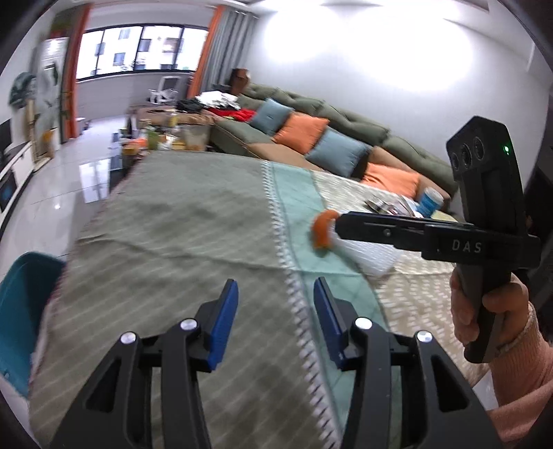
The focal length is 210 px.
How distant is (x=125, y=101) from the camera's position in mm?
2576

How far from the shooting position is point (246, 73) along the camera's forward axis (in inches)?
101.27

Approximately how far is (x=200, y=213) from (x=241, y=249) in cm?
6.5

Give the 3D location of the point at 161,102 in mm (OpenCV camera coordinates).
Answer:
(-1936, -2145, 2687)

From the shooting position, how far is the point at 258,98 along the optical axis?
2.256 meters

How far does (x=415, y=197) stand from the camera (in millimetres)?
1152

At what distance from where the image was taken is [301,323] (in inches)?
6.20

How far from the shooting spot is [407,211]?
0.436 m

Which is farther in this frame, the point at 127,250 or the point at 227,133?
the point at 227,133

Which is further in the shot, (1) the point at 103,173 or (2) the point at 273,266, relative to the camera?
(1) the point at 103,173

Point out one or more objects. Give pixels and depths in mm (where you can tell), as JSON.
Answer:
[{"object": "teal bin", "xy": [21, 311]}, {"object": "patterned tablecloth", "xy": [194, 221], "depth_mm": 210}]

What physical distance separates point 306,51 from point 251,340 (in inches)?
113.60

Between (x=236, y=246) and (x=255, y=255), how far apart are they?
0.069ft

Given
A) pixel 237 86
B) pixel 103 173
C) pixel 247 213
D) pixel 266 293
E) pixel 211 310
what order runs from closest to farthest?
pixel 211 310 < pixel 266 293 < pixel 247 213 < pixel 103 173 < pixel 237 86

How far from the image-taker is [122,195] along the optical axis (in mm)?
207

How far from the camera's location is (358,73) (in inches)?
61.10

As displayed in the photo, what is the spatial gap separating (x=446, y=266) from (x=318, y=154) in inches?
54.58

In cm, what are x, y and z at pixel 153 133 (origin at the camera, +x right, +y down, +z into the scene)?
(-62.2, -49.3, 85.7)
